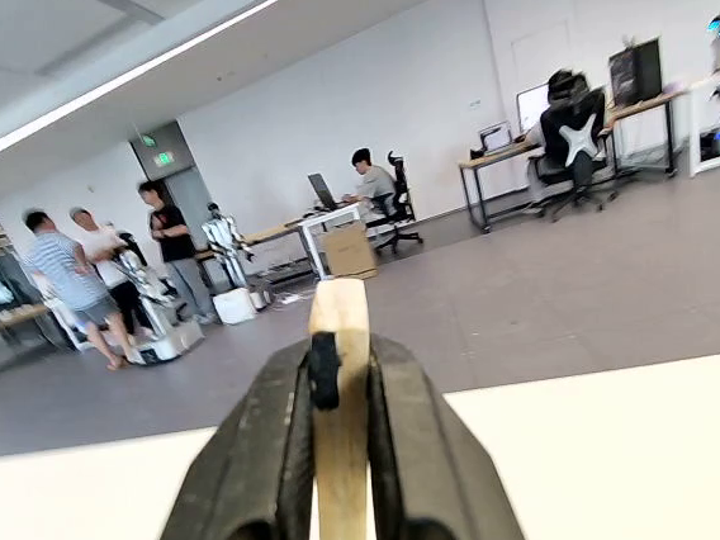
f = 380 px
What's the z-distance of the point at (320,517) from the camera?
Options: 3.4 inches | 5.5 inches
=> 3.4 inches
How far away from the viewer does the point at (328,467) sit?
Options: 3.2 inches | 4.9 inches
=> 3.2 inches
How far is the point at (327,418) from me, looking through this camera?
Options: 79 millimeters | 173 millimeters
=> 79 millimeters
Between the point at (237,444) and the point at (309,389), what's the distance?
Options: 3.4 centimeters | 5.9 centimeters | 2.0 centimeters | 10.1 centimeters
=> 2.0 centimeters
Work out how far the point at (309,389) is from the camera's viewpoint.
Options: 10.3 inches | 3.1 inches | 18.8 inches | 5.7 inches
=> 3.1 inches
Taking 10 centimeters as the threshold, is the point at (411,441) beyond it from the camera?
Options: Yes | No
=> No
